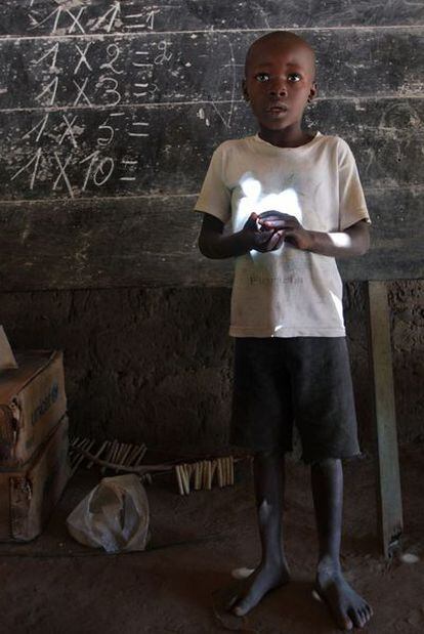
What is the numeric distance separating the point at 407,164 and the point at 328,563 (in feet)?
4.74

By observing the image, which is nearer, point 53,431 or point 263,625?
point 263,625

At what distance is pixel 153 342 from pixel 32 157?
0.94 metres

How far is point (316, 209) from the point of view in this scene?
205cm

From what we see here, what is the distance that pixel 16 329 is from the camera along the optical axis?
3.14m

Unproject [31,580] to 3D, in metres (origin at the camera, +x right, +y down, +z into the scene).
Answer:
(-0.60, 0.87, 2.37)

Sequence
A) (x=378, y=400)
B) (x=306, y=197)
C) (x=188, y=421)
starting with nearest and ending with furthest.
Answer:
(x=306, y=197) → (x=378, y=400) → (x=188, y=421)

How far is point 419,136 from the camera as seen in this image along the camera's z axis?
2.63 meters

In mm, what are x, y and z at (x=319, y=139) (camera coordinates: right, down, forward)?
(311, -516, 2084)

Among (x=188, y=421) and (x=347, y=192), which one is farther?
(x=188, y=421)

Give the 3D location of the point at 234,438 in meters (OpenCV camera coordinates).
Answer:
(0.07, 0.37, 2.17)

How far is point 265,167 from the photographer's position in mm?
2049

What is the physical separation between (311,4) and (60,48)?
3.09 ft

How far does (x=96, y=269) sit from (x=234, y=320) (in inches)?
34.5

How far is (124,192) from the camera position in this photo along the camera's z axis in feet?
8.95

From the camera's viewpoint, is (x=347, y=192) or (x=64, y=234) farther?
(x=64, y=234)

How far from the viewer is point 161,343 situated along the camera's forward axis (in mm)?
3150

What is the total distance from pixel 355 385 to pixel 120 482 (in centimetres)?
115

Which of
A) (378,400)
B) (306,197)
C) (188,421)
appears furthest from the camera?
(188,421)

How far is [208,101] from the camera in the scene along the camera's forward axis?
2672 millimetres

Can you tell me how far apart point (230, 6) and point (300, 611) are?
2094 mm

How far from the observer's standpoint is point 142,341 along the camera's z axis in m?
3.15

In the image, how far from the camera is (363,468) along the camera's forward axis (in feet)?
10.3
